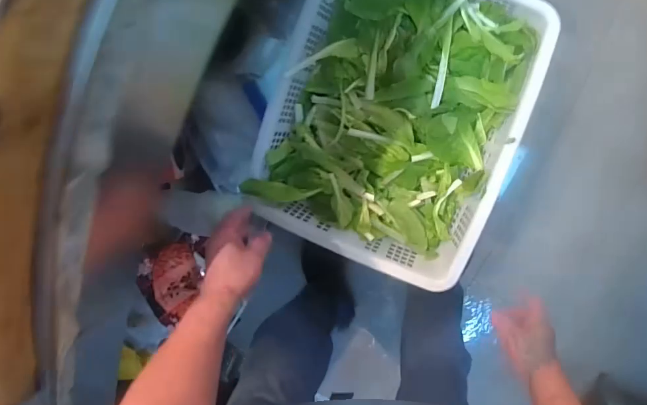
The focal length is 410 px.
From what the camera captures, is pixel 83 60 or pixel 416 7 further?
pixel 416 7

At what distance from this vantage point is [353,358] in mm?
1179

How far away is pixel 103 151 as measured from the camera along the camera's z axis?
30.9 cm

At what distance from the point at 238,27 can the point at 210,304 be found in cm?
51.8

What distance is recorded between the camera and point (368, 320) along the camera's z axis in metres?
1.13

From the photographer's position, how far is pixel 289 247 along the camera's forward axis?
1.32 m

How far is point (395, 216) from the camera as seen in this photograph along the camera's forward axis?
72.4cm

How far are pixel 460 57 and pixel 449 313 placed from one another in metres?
0.54

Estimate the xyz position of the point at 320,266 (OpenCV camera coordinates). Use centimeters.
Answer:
(-0.9, 16.6, 106.3)

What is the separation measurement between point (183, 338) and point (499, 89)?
57.4 centimetres

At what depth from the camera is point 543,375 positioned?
0.40m

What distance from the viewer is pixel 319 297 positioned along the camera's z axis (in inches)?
38.44

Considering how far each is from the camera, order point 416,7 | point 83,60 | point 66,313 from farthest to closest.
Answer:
point 416,7 > point 66,313 > point 83,60

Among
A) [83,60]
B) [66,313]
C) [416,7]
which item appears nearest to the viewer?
[83,60]

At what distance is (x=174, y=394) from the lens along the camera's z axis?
0.35 metres

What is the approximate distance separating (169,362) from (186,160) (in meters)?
0.60

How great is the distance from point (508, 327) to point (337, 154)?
1.286 ft

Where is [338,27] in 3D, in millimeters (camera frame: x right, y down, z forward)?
(20, -299, 662)

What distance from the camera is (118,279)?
448 millimetres

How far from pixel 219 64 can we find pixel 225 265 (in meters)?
0.46

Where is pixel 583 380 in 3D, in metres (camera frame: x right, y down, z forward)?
(0.812, 0.594, 1.035)
